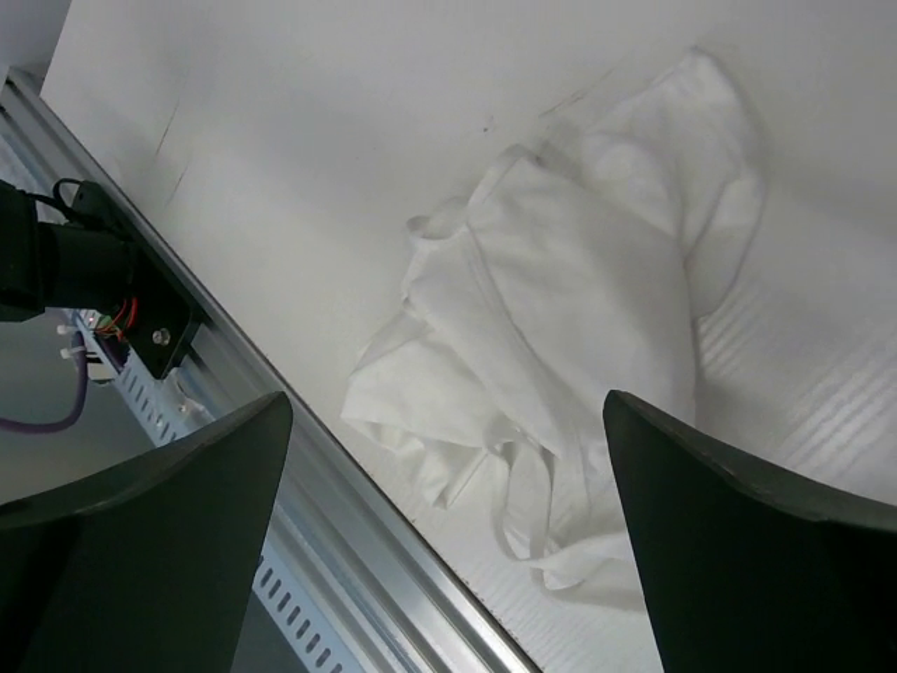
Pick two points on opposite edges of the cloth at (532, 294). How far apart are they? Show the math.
Real size ≈ 13.1 cm
Opposite edges: (412, 258), (691, 343)
Apparent size = √((691 − 412)² + (343 − 258)²) = 292 px
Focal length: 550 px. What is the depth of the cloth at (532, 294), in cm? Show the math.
Depth = focal length × real size / apparent size = 550 × 13.1 / 292 = 24.7 cm
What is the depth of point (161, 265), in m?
0.419
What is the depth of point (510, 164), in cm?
25.3
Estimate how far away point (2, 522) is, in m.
0.064
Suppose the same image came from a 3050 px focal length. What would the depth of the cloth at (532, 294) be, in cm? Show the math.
Depth = focal length × real size / apparent size = 3050 × 13.1 / 292 = 136.8 cm
